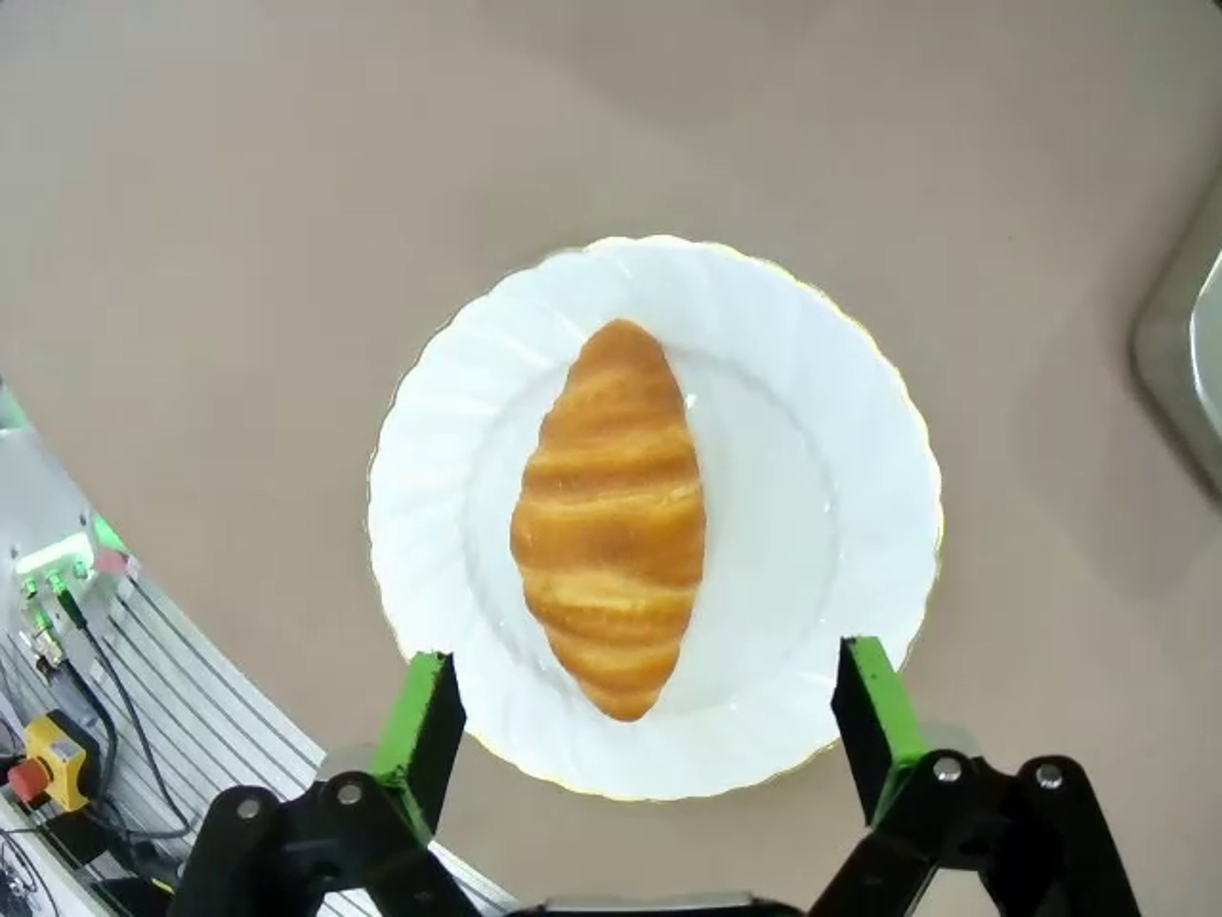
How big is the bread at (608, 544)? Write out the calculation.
Real size ≈ 14.4 cm
Endpoints: (608, 323), (608, 715)
Size in the image = 715 - 323 = 392 px
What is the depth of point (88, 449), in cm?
30.7
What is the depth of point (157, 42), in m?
0.262
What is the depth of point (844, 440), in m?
0.240
